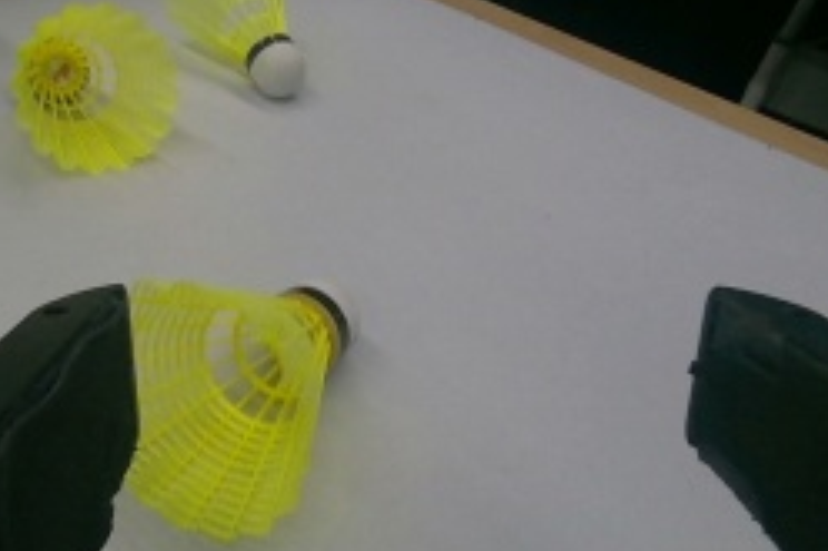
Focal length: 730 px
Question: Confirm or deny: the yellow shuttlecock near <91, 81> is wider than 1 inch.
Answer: Yes

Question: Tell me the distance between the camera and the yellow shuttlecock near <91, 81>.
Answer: 11.3 inches

